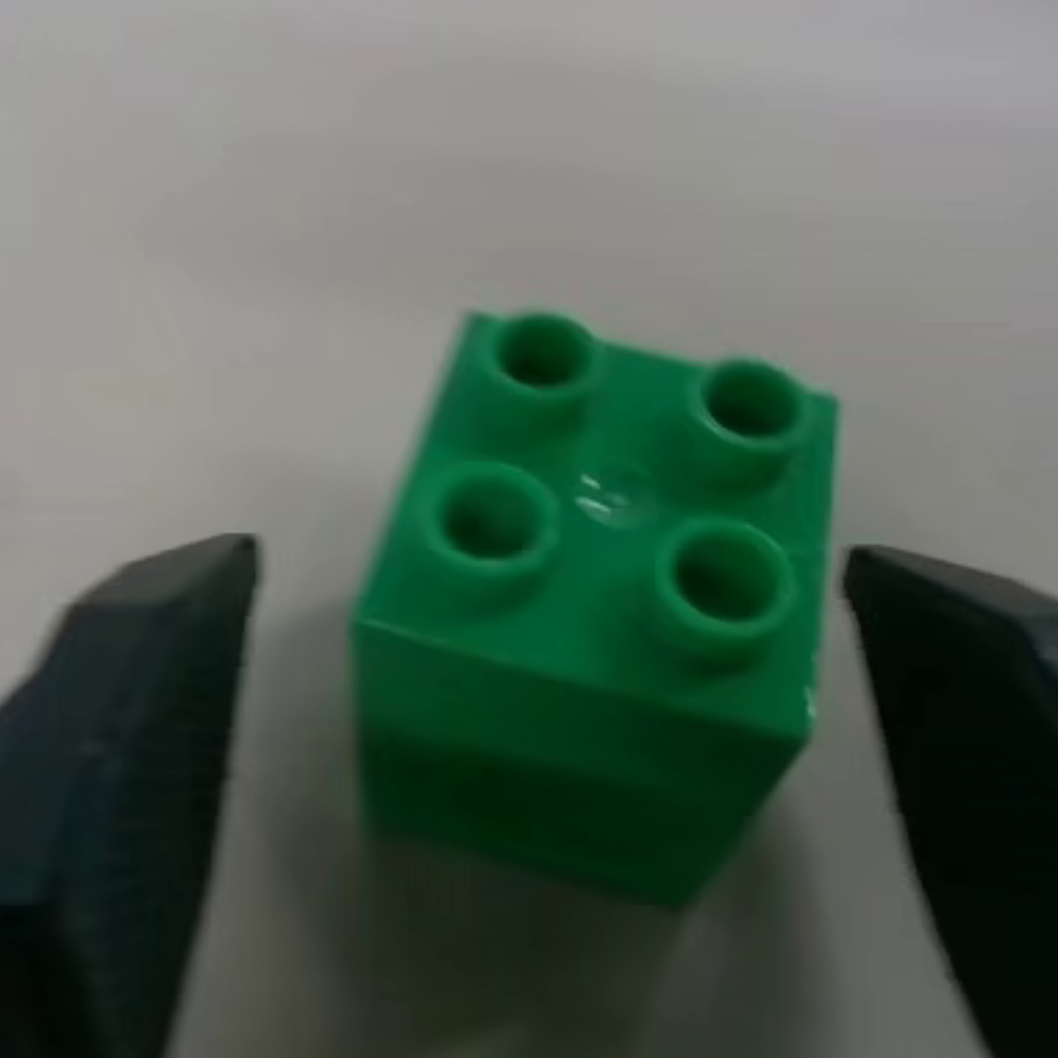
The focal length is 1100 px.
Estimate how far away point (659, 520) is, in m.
0.086
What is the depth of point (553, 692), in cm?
7.9
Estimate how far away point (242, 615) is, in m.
0.093
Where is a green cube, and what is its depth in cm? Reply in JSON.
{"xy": [592, 609], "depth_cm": 8.1}
